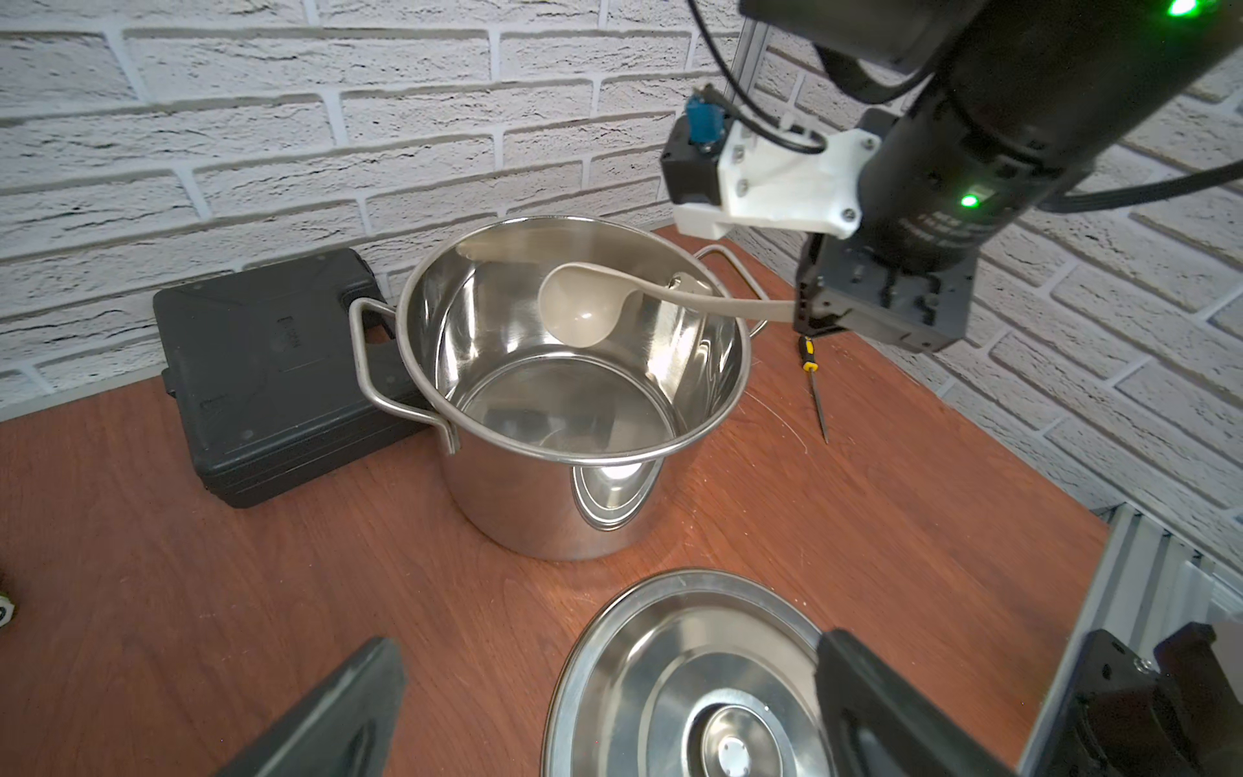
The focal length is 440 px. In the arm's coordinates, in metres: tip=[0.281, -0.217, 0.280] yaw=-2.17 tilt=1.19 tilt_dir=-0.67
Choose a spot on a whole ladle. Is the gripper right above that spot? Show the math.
Whole ladle: at (584, 292)
Going straight down, the gripper lands at: (542, 753)
Error right in the image: about 0.001 m
Error up in the image: about 0.346 m
Image right, in the arm's axes = (cos(yaw), sin(yaw)) = (cos(-2.17), sin(-2.17)) = (-0.564, -0.826)
Image up, in the arm's axes = (-sin(yaw), cos(yaw)) = (0.826, -0.564)
Move = error right * image right + error up * image up = 0.001 * (-0.564, -0.826) + 0.346 * (0.826, -0.564) = (0.285, -0.196) m
Goal = tip + move = (0.281, -0.217) + (0.285, -0.196) = (0.566, -0.413) m
Distance to move = sqrt(0.285^2 + (-0.196)^2) = 0.346 m
Lined up (within 0.02 m)? 0.346 >= 0.02, so no
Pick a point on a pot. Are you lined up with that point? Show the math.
Pot: at (632, 400)
Going straight down, the gripper lands at: (542, 753)
Error right in the image: about 0.069 m
Error up in the image: about 0.298 m
Image right, in the arm's axes = (cos(yaw), sin(yaw)) = (cos(-2.17), sin(-2.17)) = (-0.564, -0.826)
Image up, in the arm's axes = (-sin(yaw), cos(yaw)) = (0.826, -0.564)
Move = error right * image right + error up * image up = 0.069 * (-0.564, -0.826) + 0.298 * (0.826, -0.564) = (0.207, -0.225) m
Goal = tip + move = (0.281, -0.217) + (0.207, -0.225) = (0.488, -0.442) m
Distance to move = sqrt(0.207^2 + (-0.225)^2) = 0.306 m
Lined up (within 0.02 m)? 0.306 >= 0.02, so no
